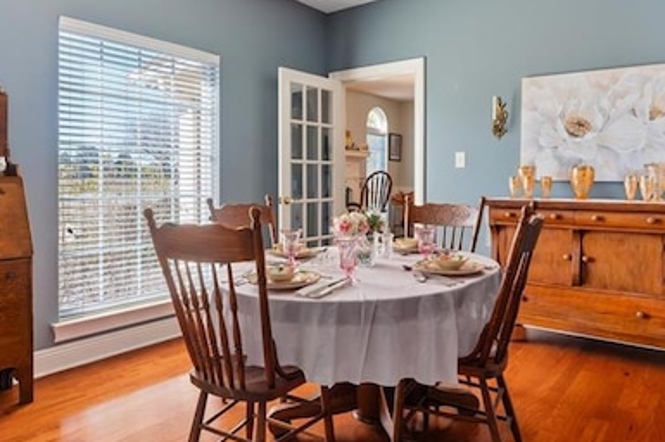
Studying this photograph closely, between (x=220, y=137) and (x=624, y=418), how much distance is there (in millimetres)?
3025

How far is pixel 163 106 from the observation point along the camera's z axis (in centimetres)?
354

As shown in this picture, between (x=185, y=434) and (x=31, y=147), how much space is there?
1760mm

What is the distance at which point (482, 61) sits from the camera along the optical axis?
4.05m

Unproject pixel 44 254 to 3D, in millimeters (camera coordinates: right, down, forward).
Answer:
(-1638, 185, 2961)

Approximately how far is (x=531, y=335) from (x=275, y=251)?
88.2 inches

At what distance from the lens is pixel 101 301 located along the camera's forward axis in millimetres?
3280

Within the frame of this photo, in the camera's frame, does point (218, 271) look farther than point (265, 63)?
No

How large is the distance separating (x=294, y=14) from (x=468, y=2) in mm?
1513

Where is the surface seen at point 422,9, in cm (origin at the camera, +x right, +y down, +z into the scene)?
(75, -178, 432)

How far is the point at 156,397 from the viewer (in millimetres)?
2697

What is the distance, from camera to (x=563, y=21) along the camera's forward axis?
145 inches

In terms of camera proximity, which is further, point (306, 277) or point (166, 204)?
point (166, 204)

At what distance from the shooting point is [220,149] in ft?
12.9

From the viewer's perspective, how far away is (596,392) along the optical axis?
2.78 meters

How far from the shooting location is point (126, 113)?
10.9ft

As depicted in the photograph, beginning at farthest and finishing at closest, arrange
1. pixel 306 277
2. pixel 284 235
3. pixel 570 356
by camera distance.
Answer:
pixel 570 356 > pixel 284 235 > pixel 306 277

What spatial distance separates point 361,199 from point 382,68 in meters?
3.26

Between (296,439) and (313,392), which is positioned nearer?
(296,439)

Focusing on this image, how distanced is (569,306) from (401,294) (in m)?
2.12

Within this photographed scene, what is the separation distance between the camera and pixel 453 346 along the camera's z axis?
5.70 ft

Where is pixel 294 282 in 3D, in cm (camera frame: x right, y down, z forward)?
(-13, 20, 176)

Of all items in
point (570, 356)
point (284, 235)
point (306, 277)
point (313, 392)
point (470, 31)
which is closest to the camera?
point (306, 277)
